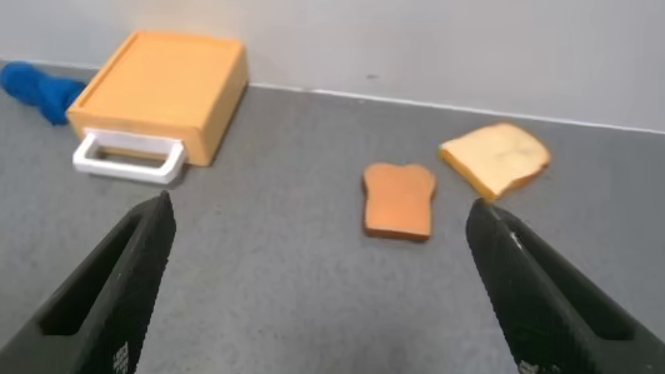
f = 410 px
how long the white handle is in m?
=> 0.151 metres.
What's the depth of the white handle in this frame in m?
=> Estimated at 0.555 metres.
